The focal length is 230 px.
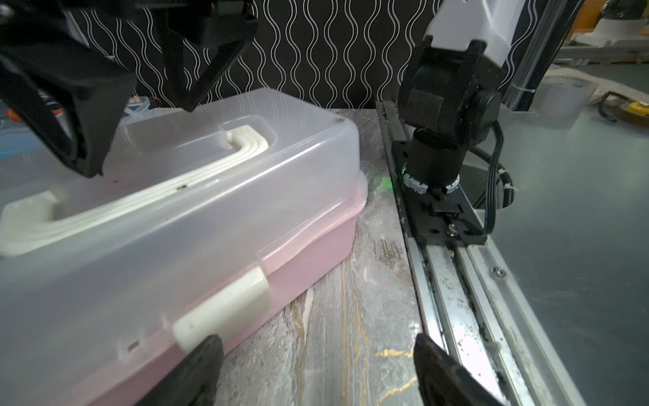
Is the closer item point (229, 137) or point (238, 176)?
point (238, 176)

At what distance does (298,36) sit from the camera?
0.450 m

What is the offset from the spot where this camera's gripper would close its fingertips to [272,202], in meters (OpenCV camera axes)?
(-0.028, -0.045, 0.037)

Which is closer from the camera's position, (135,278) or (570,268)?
(135,278)

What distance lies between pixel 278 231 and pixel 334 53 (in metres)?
0.438

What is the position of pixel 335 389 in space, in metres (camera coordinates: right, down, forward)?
(0.010, 0.126, 0.154)

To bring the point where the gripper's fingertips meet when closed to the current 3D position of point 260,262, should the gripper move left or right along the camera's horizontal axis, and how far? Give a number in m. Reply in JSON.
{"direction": "left", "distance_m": 0.036}

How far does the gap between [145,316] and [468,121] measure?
0.261 metres

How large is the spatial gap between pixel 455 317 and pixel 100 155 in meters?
0.249

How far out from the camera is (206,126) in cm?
17.1

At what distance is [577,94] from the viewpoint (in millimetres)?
425

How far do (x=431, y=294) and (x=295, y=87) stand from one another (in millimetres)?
455

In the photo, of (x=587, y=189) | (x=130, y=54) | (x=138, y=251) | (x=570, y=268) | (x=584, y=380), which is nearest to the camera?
(x=138, y=251)

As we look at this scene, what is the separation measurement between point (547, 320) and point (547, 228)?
10.8 centimetres

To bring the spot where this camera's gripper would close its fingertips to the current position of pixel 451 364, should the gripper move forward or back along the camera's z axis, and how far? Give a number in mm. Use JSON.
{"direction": "back", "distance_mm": 25}

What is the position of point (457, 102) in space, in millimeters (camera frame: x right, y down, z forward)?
(114, -70, 189)

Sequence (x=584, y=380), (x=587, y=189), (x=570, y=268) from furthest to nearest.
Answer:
(x=587, y=189), (x=570, y=268), (x=584, y=380)

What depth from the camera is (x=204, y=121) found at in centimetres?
17.6

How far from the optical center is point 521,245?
0.232 m

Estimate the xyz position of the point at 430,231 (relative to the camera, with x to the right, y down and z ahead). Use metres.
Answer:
(0.114, 0.038, 0.235)

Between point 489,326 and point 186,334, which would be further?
point 489,326

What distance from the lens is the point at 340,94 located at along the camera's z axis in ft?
1.680

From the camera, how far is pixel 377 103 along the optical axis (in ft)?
1.665

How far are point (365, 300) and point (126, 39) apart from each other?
666mm

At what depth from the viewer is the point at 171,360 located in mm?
127

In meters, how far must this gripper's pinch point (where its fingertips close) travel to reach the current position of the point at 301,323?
0.101

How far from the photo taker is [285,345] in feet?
0.564
